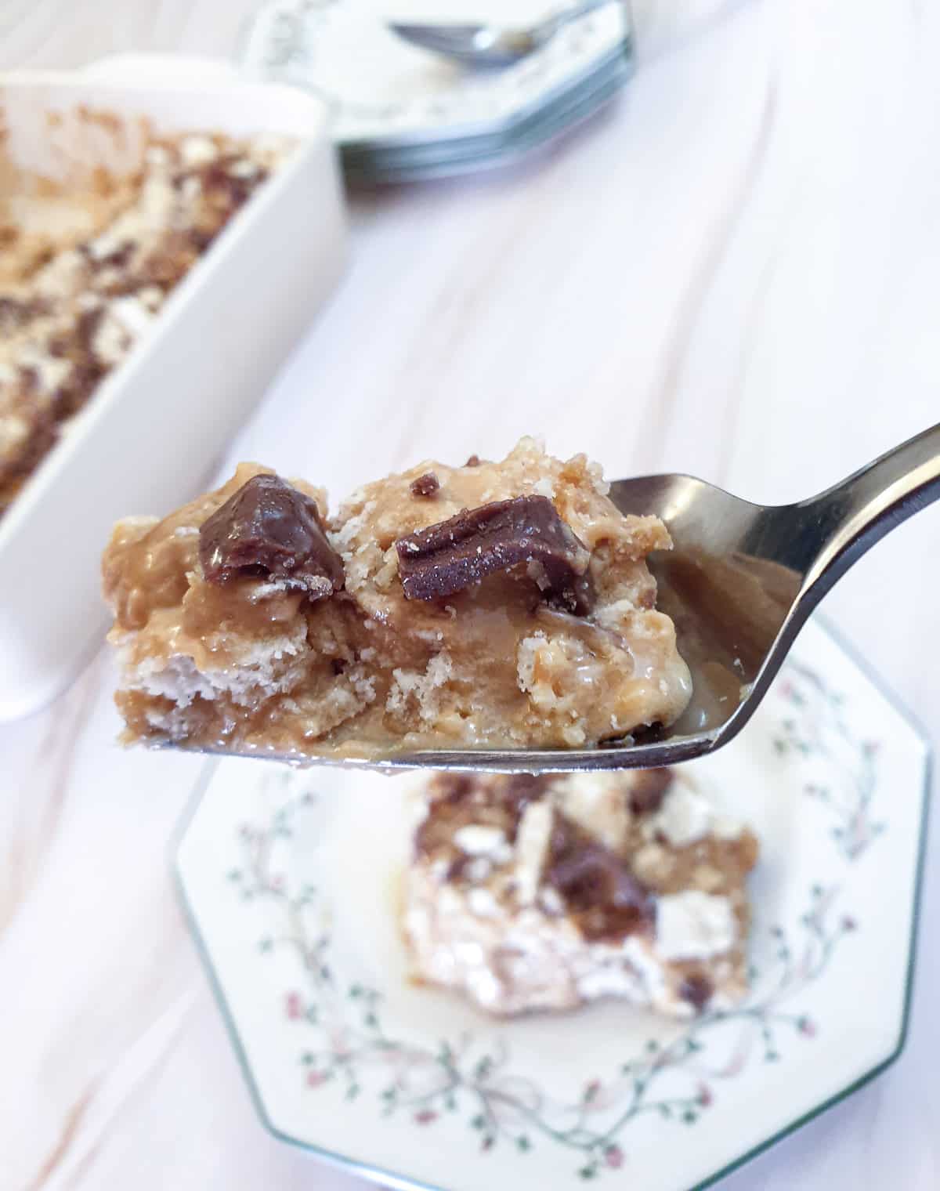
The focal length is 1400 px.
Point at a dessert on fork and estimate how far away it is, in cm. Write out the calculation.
Location: (395, 615)
Edges: (113, 629), (661, 615)
Size in pixels = √((661 − 113)² + (629 − 615)²) = 548 px
True size ≈ 5.7 cm
Depth = focal length × true size ÷ size in pixels = 1400 × 5.7 ÷ 548 = 14.6 cm
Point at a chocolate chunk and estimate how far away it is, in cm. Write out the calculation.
Location: (496, 553)
Edges: (395, 548), (589, 555)
Size in pixels = √((589 − 395)² + (555 − 548)²) = 194 px
True size ≈ 2.0 cm
Depth = focal length × true size ÷ size in pixels = 1400 × 2.0 ÷ 194 = 14.4 cm
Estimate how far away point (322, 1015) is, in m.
0.177
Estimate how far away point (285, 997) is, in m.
0.178
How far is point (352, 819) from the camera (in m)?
0.200
